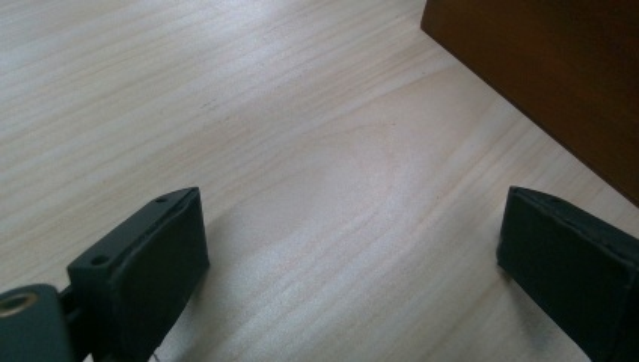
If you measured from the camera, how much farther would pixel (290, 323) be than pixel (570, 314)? ~1.1 in
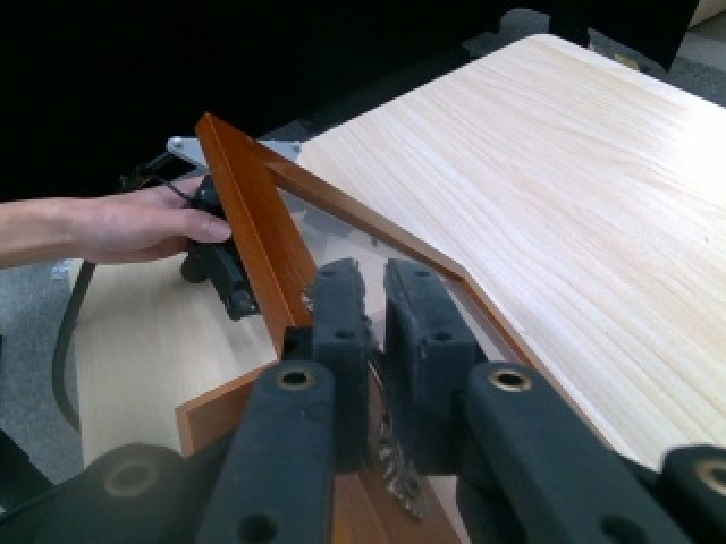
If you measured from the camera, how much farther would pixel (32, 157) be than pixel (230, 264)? ~14.0 in
